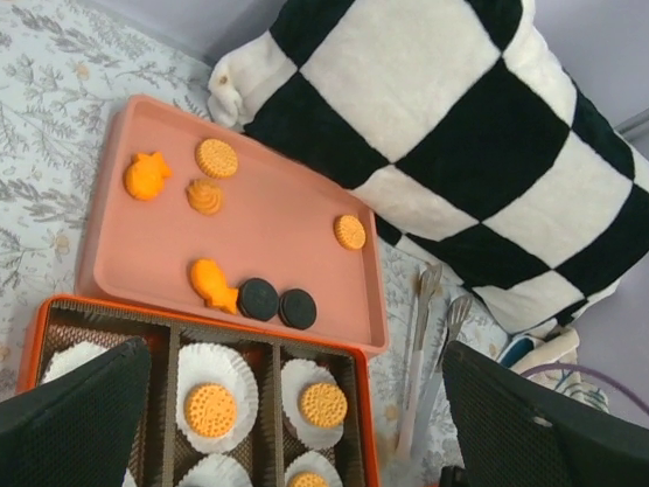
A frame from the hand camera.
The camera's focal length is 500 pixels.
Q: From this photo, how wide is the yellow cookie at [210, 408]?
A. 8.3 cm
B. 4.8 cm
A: B.
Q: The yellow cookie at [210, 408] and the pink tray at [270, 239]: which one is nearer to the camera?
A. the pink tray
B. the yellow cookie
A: B.
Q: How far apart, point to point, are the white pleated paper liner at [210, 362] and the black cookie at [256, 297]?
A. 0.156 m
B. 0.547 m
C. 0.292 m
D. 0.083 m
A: D.
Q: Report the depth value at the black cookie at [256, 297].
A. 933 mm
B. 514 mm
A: B.
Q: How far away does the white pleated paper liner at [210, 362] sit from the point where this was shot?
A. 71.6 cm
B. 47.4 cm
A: B.
